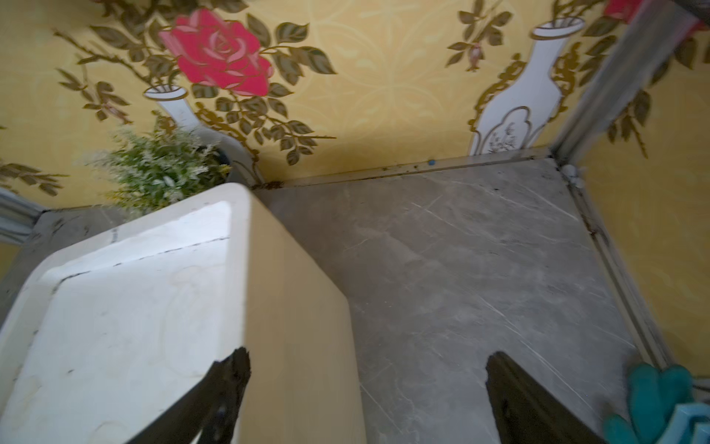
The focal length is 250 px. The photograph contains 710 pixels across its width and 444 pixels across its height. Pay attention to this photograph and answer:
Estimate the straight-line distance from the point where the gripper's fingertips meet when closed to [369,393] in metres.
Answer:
0.29

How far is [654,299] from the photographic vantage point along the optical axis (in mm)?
364

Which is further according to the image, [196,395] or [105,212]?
[105,212]

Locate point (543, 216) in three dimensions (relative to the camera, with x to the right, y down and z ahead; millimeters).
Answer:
(306, -15, 423)

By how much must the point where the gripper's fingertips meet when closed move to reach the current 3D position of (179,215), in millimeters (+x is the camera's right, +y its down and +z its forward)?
(-123, -57, 72)

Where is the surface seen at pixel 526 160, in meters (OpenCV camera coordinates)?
(0.318, -0.119, 0.487)

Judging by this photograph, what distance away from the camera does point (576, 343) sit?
334mm

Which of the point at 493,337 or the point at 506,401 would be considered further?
the point at 493,337

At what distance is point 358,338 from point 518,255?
0.907ft

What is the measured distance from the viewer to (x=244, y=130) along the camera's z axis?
439 millimetres

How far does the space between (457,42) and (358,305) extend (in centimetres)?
37.3

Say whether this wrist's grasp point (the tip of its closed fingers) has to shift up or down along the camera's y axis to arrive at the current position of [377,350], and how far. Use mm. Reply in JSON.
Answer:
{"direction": "down", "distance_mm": 117}

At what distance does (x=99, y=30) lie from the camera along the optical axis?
314 mm

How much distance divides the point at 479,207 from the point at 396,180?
6.26 inches

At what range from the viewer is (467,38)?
329 mm

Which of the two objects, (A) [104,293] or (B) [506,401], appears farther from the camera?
(A) [104,293]

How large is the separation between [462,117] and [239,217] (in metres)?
0.41

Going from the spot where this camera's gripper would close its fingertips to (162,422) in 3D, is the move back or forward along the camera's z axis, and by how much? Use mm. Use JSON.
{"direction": "back", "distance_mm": 33}

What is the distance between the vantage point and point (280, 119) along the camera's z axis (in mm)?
424

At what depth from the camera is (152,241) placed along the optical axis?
0.597ft

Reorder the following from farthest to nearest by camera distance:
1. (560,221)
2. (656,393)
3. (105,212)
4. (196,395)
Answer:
(105,212), (560,221), (656,393), (196,395)

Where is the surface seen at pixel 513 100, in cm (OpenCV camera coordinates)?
(25.0, -19.3, 41.5)

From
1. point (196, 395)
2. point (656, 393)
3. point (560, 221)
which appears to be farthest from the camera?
point (560, 221)

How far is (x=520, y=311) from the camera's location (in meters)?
0.36

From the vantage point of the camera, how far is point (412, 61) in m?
0.35

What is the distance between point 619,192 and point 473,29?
34.2cm

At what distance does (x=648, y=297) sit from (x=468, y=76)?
1.334 ft
